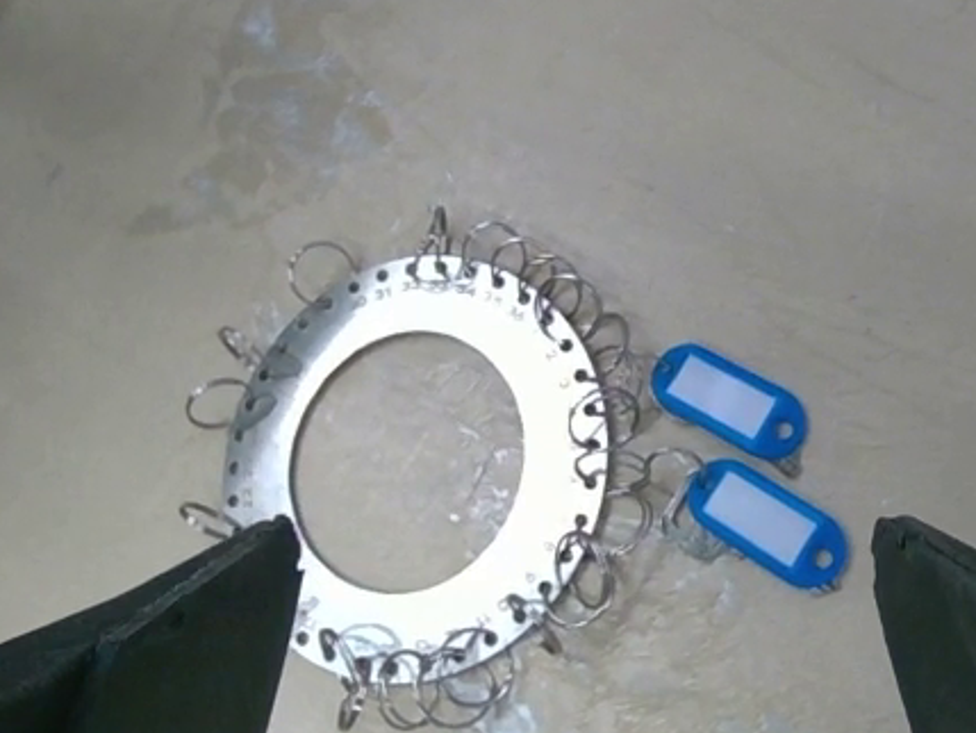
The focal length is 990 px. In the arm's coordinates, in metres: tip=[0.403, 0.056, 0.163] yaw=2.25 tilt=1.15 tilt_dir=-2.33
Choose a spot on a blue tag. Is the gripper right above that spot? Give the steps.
Blue tag: at (751, 513)
Going straight down, the gripper lands at: (742, 585)
Gap right in the picture ≈ 0.005 m
Gap up in the picture ≈ 0.020 m
Picture right, in the arm's axes = (cos(yaw), sin(yaw)) = (cos(2.25), sin(2.25)) = (-0.628, 0.778)
Picture up, in the arm's axes = (-sin(yaw), cos(yaw)) = (-0.778, -0.628)
Move = gap right × picture right + gap up × picture up = 0.005 × (-0.628, 0.778) + 0.020 × (-0.778, -0.628) = (-0.019, -0.009) m
Target = tip + move = (0.403, 0.056) + (-0.019, -0.009) = (0.384, 0.047) m
Length of the move = √((-0.019)² + (-0.009)²) = 0.021 m
Lined up (within 0.02 m)? 0.021 ≥ 0.02, so no
